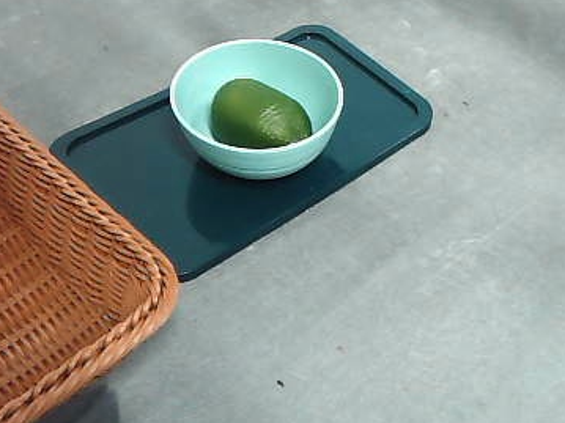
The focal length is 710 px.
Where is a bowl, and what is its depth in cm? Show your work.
Pixel: (295, 71)
Edge pixels: (172, 109), (340, 109)
Size in pixels = 340 - 172 = 168 px
Real size ~ 11.8 cm
Distance = focal length * real size / size in pixels = 710 * 11.8 / 168 = 49.9 cm
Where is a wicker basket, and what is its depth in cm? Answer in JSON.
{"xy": [70, 288], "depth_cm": 45.2}
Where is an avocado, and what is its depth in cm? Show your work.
Pixel: (255, 115)
Edge pixels: (211, 114), (306, 114)
Size in pixels = 306 - 211 = 95 px
Real size ~ 6.9 cm
Distance = focal length * real size / size in pixels = 710 * 6.9 / 95 = 51.6 cm
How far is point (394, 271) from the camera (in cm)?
49.5
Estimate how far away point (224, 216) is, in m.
0.51
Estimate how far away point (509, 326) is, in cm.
47.5
